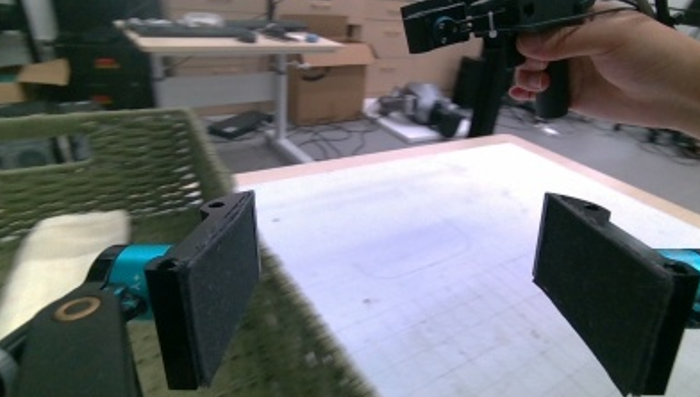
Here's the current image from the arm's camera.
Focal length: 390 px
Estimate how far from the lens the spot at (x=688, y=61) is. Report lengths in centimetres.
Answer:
22.1cm
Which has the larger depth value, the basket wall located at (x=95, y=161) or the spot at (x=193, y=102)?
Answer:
The spot at (x=193, y=102)
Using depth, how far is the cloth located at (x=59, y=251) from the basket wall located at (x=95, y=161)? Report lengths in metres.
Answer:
0.087m
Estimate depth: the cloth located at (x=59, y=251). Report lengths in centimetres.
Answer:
33.2cm
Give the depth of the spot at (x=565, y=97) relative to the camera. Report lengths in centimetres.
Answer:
28.9cm
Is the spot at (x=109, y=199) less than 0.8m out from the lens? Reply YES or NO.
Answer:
YES
